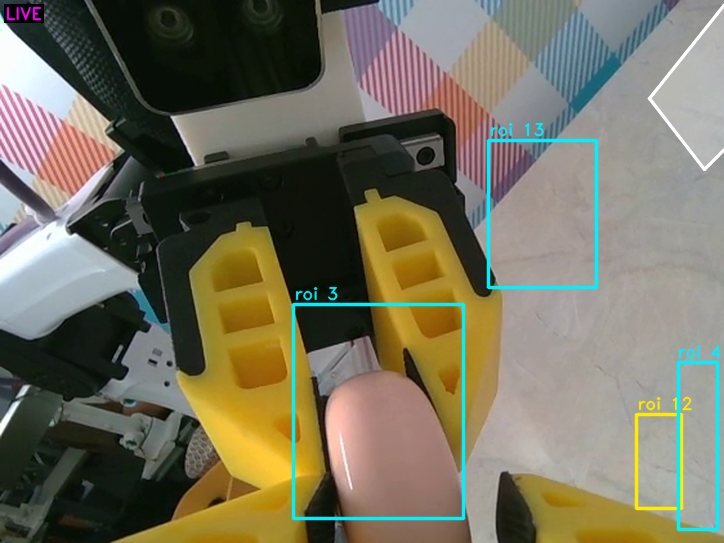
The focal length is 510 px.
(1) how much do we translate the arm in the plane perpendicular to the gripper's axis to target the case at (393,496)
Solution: left 0.3 cm, up 1.3 cm
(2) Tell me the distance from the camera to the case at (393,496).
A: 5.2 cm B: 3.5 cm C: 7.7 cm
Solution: C: 7.7 cm
